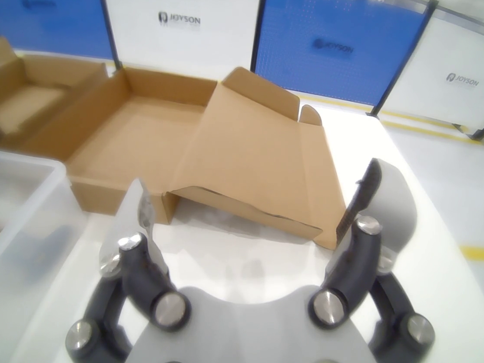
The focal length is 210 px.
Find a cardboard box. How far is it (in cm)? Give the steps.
Position in the image: (234, 146)
Edges: (49, 122), (333, 165)
Apparent size = sqrt((333 - 49)^2 + (165 - 122)^2) = 287 px
Actual size ≈ 48.8 cm
Depth = focal length * actual size / apparent size = 210 * 48.8 / 287 = 35.7 cm
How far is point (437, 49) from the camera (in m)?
2.03
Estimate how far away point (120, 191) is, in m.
0.23
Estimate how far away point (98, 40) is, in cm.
215.2
